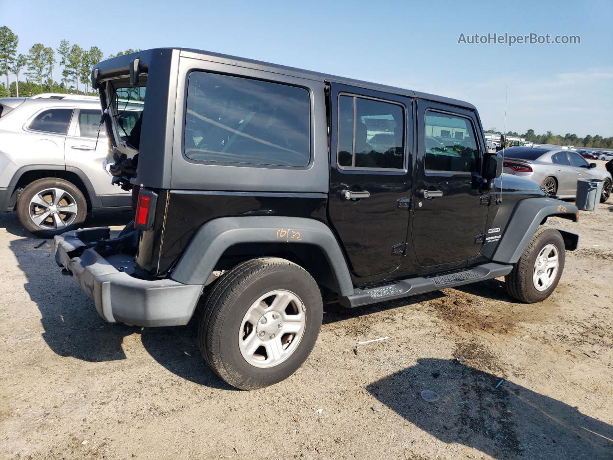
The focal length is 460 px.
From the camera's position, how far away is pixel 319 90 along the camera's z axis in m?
3.25

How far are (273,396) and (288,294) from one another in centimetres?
68

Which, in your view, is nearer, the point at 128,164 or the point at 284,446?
the point at 284,446

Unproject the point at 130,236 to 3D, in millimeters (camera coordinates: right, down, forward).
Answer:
(-1484, 59, 3869)

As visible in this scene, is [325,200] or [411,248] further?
[411,248]

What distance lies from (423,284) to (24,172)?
5468mm

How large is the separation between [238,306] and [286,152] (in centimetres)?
109

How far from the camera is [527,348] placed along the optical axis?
3.98 m

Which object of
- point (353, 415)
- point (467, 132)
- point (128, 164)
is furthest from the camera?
point (467, 132)

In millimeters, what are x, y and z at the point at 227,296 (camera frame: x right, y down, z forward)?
(-482, 406, 2791)

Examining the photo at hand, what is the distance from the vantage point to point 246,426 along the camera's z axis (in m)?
2.71

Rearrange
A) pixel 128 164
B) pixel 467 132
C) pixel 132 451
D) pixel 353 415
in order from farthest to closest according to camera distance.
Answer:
pixel 467 132, pixel 128 164, pixel 353 415, pixel 132 451

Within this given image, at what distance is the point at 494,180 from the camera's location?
455cm

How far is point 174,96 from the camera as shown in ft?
8.70

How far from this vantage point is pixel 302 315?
315 cm

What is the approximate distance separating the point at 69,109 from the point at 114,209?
156cm

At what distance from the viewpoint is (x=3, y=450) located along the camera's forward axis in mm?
2369

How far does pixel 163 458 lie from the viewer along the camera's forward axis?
7.86ft

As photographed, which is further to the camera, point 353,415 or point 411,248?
point 411,248

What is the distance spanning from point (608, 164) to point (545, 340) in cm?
1384

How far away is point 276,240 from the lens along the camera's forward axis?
295 cm

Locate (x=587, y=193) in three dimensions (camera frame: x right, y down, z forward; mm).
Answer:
(6990, -898, 11398)

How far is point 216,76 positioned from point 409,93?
174 centimetres
